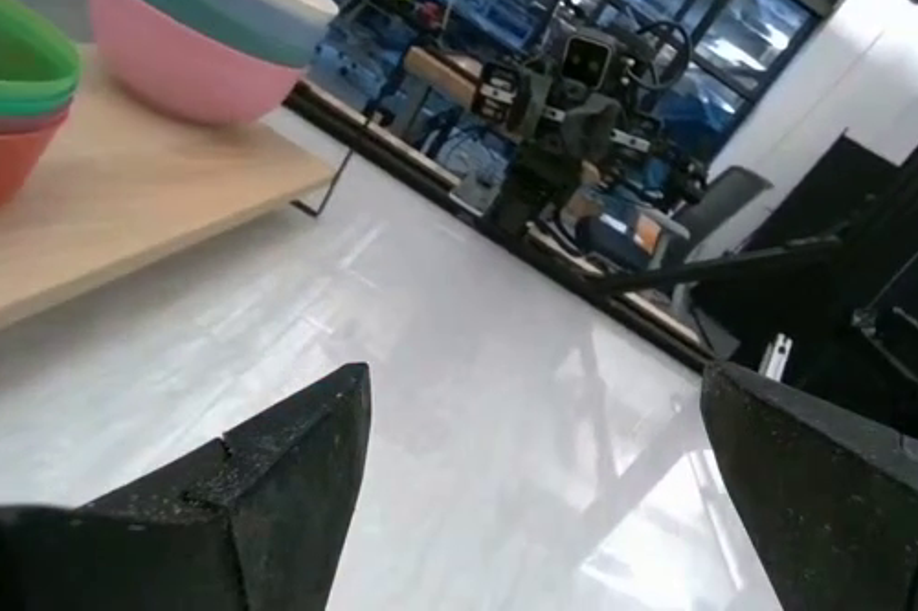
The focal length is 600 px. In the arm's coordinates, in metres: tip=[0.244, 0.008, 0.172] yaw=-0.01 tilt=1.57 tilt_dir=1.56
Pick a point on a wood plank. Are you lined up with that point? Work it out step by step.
Wood plank: pixel (145, 182)
Going straight down, the gripper lands: below the picture
Offset right in the picture ≈ -0.169 m
Offset up in the picture ≈ 0.238 m
Picture right, in the arm's axes = (cos(yaw), sin(yaw)) = (cos(-0.01), sin(-0.01)) = (1.000, -0.010)
Picture up, in the arm's axes = (-sin(yaw), cos(yaw)) = (0.010, 1.000)
Move = offset right × picture right + offset up × picture up = -0.169 × (1.000, -0.010) + 0.238 × (0.010, 1.000) = (-0.167, 0.240) m
Target = tip + move = (0.244, 0.008) + (-0.167, 0.240) = (0.077, 0.248) m
Distance to move = √((-0.167)² + 0.240²) = 0.292 m
Lined up (within 0.02 m)? 0.292 ≥ 0.02, so no
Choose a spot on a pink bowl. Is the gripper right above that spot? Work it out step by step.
Pink bowl: pixel (195, 77)
Going straight down, the gripper lands: below the picture
Offset right in the picture ≈ -0.198 m
Offset up in the picture ≈ 0.317 m
Picture right, in the arm's axes = (cos(yaw), sin(yaw)) = (cos(-0.01), sin(-0.01)) = (1.000, -0.010)
Picture up, in the arm's axes = (-sin(yaw), cos(yaw)) = (0.010, 1.000)
Move = offset right × picture right + offset up × picture up = -0.198 × (1.000, -0.010) + 0.317 × (0.010, 1.000) = (-0.195, 0.319) m
Target = tip + move = (0.244, 0.008) + (-0.195, 0.319) = (0.049, 0.327) m
Distance to move = √((-0.195)² + 0.319²) = 0.374 m
Lined up (within 0.02 m)? 0.374 ≥ 0.02, so no
